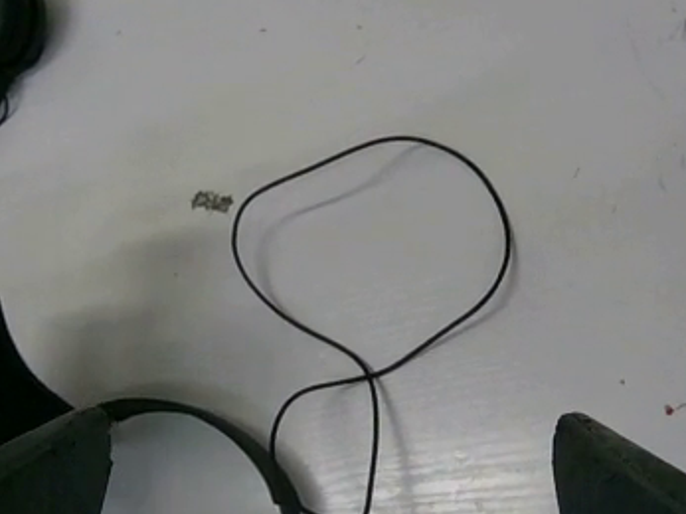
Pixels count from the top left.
Query: Quick one: depth of the surface at column 263, row 396? Round it. Don't use digits.
Result: forty centimetres
Query: How far away from the viewer does the surface at column 418, row 257 sit? Round it. Don't use digits.
Result: thirty-nine centimetres
Query: Q: distance between the surface at column 226, row 161 and the surface at column 265, row 42? Round it. Don't use digits.
Result: eight centimetres
Query: Tell me the distance from the viewpoint to the surface at column 131, row 370. Round it. Don't use digits.
Result: forty-four centimetres
Query: Estimate how far from the lens the surface at column 265, row 42 is. Round it. Don't use digits.
Result: forty-eight centimetres
